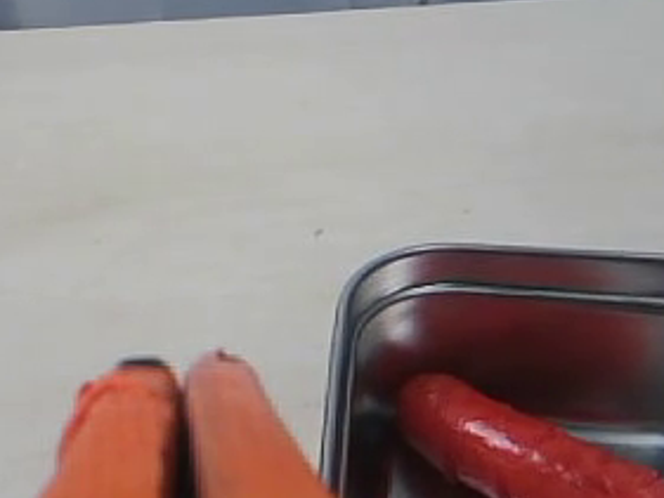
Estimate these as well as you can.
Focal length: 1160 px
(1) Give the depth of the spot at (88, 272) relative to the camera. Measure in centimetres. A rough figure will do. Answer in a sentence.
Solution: The distance between the lens and the spot at (88, 272) is 48 centimetres.
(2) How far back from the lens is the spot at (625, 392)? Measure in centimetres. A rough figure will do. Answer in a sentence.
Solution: Along the camera's viewing axis, the spot at (625, 392) is 40 centimetres out.
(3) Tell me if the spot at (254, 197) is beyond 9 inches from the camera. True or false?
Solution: true
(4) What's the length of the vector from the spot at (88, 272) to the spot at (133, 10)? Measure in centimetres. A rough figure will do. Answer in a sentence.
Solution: Measured in 3D, the distance from the spot at (88, 272) to the spot at (133, 10) is 34 centimetres.
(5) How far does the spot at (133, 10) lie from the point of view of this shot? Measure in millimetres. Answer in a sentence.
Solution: In this image, the depth of the spot at (133, 10) is roughly 764 millimetres.
